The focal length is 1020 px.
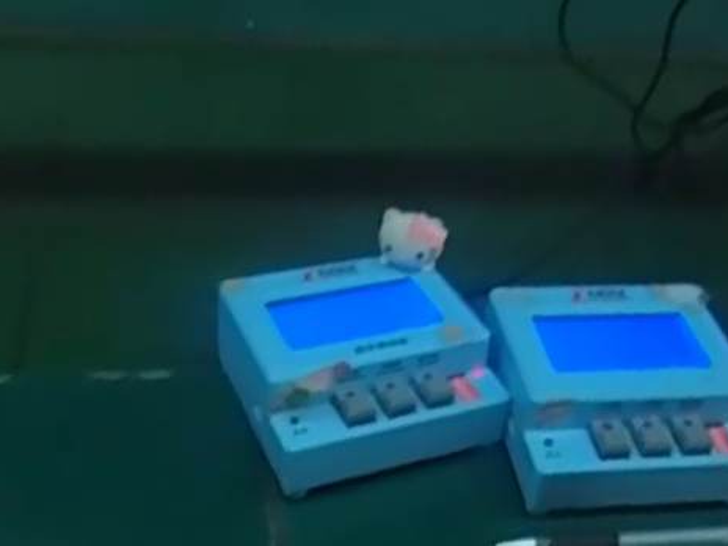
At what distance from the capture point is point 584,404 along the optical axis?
0.408 meters

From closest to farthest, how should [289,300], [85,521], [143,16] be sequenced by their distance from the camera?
[85,521] → [289,300] → [143,16]

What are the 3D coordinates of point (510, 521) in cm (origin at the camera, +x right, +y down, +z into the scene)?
(5.9, 10.0, 40.6)

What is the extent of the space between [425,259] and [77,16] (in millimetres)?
606

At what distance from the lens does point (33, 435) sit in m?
0.433

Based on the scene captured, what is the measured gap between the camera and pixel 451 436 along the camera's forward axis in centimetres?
42.6

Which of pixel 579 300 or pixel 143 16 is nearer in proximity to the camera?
pixel 579 300

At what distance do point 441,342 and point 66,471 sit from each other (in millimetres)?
163

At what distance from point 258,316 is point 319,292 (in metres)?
0.032

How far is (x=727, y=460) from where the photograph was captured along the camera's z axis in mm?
412

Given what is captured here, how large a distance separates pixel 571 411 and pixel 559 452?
0.017 meters

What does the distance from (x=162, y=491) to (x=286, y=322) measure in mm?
86

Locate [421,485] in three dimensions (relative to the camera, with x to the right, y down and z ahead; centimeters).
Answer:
(2.4, 8.8, 42.2)

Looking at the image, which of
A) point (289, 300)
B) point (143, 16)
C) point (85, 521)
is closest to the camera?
point (85, 521)

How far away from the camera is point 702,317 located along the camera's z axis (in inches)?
17.92

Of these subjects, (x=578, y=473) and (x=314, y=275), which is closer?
(x=578, y=473)

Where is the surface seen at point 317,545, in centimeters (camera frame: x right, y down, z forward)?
(-1.8, 10.5, 39.4)

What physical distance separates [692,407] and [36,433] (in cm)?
27.5

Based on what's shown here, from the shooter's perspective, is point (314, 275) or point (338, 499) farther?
point (314, 275)

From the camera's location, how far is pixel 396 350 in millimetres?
425

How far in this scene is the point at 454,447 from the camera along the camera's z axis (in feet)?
1.406

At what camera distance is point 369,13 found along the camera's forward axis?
86.9cm

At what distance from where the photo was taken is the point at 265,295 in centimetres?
45.0
